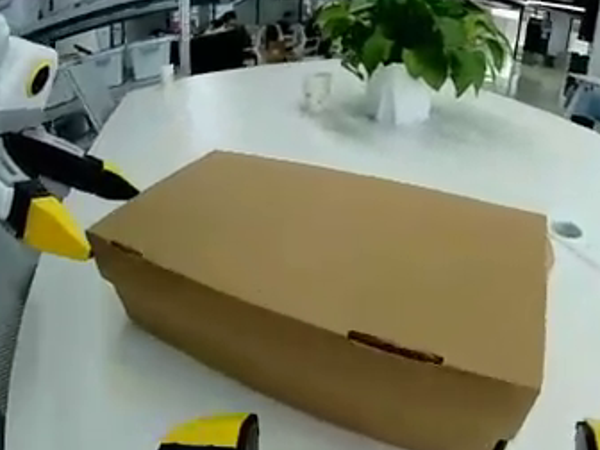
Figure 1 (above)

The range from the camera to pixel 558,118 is 33.7 inches.
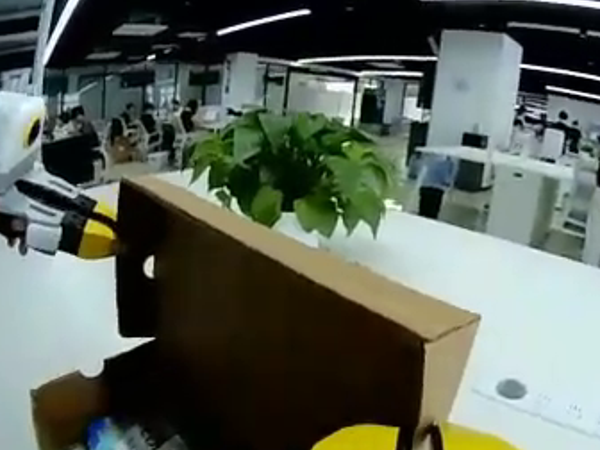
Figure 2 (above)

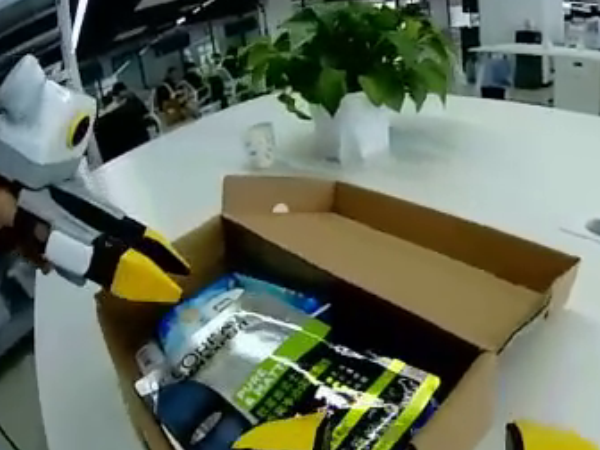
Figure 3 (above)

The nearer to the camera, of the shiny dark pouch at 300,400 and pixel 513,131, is the shiny dark pouch at 300,400.
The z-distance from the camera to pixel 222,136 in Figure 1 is 27.9 inches.
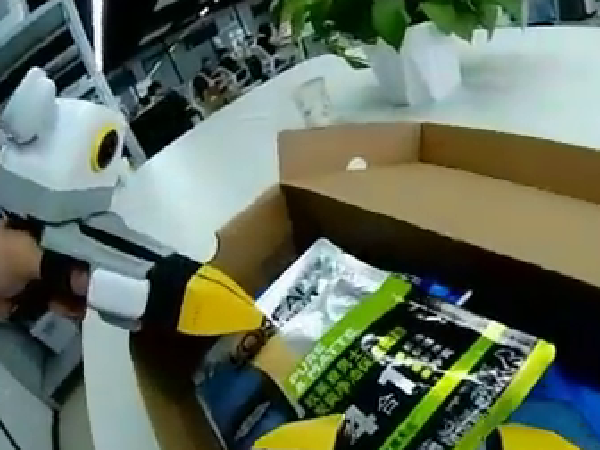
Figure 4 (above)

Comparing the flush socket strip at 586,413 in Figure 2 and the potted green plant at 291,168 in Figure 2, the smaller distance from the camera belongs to the flush socket strip.
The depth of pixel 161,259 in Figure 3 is 11.3 inches.
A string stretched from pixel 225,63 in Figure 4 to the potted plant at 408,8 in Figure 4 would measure 244.9 inches.
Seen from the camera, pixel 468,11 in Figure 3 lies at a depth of 183.6 inches.
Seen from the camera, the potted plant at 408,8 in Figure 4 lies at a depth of 16.9 inches.
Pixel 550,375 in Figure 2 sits 15.2 inches from the camera.
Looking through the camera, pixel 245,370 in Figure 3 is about 8.4 inches away.
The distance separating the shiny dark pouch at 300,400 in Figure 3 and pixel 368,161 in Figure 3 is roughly 21.1 inches.
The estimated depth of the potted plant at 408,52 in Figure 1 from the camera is 22.7 inches.
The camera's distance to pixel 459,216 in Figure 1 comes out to 8.8 inches.
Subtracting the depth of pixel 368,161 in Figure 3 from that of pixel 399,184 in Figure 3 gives -4.4 inches.
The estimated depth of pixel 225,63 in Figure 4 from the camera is 234.7 inches.
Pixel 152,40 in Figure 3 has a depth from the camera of 221.4 inches.
